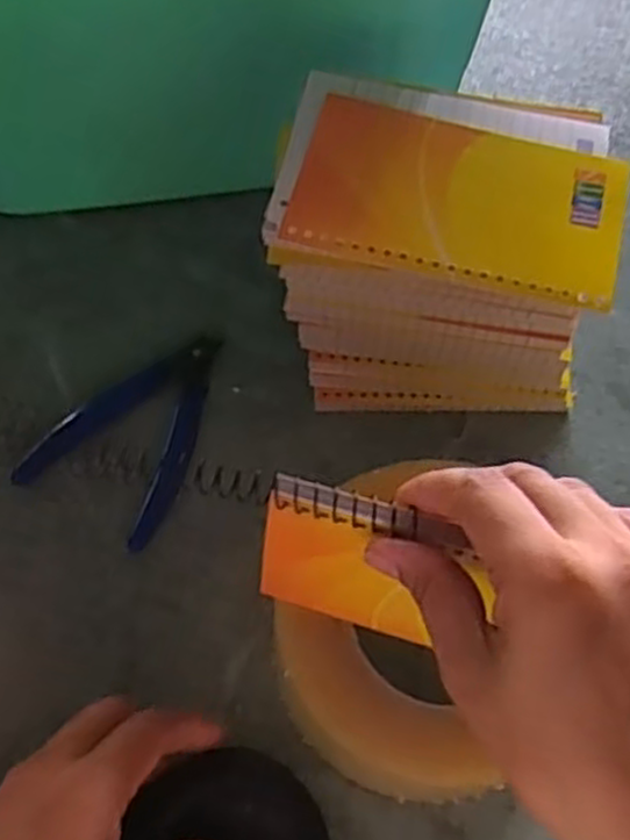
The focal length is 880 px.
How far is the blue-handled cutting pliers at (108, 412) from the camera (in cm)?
42.2
